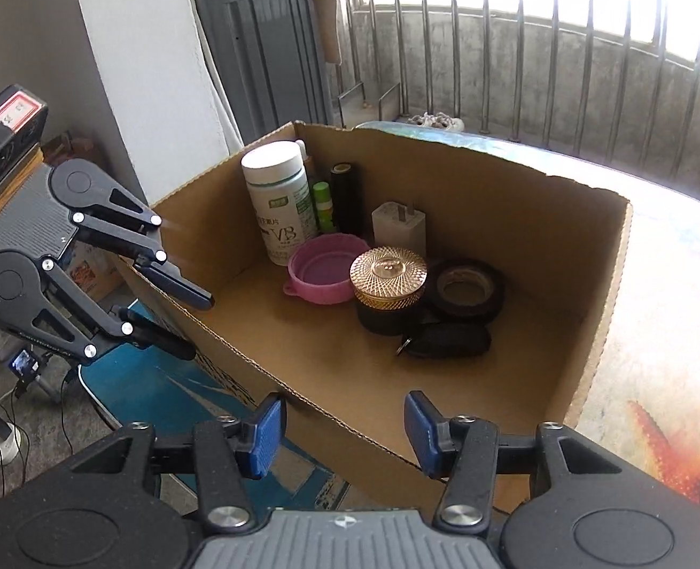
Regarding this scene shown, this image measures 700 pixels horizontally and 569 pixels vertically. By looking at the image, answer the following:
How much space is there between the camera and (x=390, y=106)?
1.741m

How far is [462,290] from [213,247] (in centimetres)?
26.8

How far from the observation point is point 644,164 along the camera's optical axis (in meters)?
1.202

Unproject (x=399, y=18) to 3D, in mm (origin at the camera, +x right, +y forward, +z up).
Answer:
(231, 1523, 1221)

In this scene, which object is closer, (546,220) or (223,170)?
(546,220)

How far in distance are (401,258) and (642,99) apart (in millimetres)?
1418

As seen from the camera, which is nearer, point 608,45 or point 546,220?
point 546,220

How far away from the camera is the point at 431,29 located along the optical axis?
1.475m

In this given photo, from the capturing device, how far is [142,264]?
0.274 metres

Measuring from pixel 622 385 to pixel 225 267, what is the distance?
414 millimetres

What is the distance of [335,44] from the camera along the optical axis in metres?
1.229

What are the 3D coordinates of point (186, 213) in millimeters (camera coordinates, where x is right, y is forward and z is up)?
(-168, 383, 75)

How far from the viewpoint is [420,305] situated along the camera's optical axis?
14.07 inches

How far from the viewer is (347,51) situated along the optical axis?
1.799 m

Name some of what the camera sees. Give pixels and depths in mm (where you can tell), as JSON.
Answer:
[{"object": "pink bowl", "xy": [323, 269], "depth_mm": 431}, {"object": "white bottle", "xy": [280, 202], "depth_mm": 403}, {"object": "white charger", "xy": [398, 221], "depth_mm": 399}, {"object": "gold-lidded jar", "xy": [389, 275], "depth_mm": 358}, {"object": "plug", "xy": [2, 423]}, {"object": "black tape roll", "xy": [467, 288], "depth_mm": 380}]

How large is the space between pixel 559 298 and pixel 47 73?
55.22 inches

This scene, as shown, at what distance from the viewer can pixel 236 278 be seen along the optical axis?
45.5 cm

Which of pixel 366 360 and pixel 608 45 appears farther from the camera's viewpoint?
pixel 608 45
